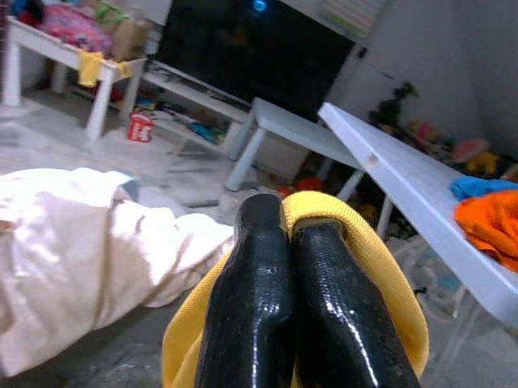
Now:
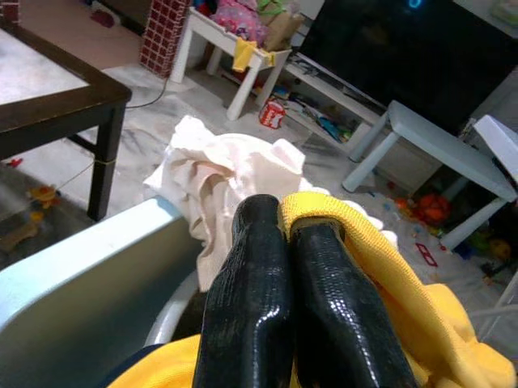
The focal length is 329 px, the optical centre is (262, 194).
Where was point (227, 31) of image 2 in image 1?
[63, 42]
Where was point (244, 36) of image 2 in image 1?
[86, 47]
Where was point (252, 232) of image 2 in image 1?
on the gripper
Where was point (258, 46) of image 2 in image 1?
[105, 57]
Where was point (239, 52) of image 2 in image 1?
[84, 64]
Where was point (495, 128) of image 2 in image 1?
[335, 113]
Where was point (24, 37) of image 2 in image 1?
out of view
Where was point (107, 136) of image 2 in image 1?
out of view
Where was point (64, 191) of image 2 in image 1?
out of view
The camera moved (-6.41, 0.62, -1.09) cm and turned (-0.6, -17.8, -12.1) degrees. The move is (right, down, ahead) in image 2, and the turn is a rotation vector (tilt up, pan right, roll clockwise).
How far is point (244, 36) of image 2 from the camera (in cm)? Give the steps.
Match in image 1: (86, 47)
Lens distortion: small
Corrected for the turn = (86, 47) rotated by (0.6, 17.8, 12.1) degrees = (231, 36)
Parallax in x = 231 - 244 = -13 px
Pixels from centre = 231 - 262 = -31 px
Depth = (focal length * move right - pixels from centre * move ahead) / parallax = (329 * (-6.41) - (-31) * (-1.09)) / (-13) = (-2108.89 - 33.79) / (-13) = -2142.68 / (-13) = 164.8 cm
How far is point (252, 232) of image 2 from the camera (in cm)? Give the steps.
Match in image 1: it moves with the camera, so can't triangulate
Depth by eye ≈ 7.2 cm
